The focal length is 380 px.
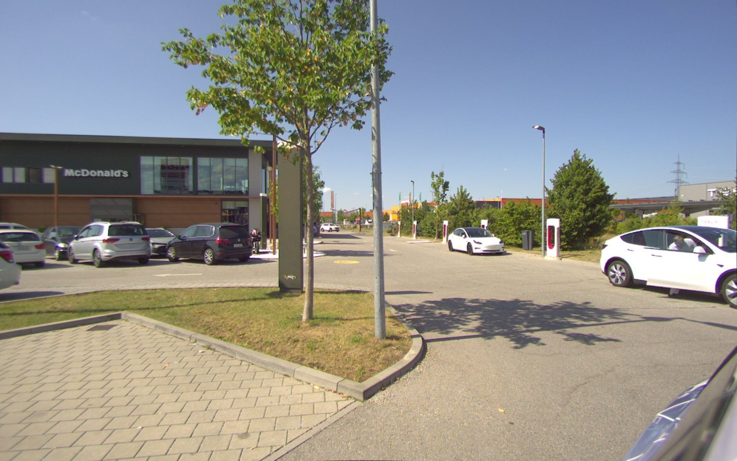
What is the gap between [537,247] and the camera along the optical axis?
935 inches

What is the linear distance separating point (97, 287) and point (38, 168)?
38364mm

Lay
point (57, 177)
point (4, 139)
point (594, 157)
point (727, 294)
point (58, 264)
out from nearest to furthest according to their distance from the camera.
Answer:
point (727, 294), point (58, 264), point (594, 157), point (57, 177), point (4, 139)

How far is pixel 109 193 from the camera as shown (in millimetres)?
36663

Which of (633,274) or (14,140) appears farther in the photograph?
(14,140)

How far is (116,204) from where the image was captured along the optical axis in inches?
1405

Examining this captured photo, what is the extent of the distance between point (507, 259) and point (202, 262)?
13365mm

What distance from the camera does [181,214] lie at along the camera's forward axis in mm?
37644

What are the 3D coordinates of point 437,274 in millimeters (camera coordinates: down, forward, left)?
(1428, 11764, -2276)

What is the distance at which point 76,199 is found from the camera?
119 ft

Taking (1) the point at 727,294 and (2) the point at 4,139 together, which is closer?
(1) the point at 727,294

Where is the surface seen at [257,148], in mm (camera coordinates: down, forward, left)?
(-1150, 5867, 1632)

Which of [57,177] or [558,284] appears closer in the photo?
[558,284]

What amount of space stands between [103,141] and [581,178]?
39.1m

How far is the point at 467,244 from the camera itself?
69.1ft

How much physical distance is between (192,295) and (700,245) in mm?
10761

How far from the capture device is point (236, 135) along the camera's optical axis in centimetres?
539

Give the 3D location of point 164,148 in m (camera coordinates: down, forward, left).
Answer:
(-7.36, 37.33, 19.48)

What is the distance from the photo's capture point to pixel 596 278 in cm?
1154

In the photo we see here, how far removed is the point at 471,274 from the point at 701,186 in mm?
84363

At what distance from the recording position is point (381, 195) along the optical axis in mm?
4737

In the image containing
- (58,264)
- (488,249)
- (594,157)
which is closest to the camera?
(58,264)

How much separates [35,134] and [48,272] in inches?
1197
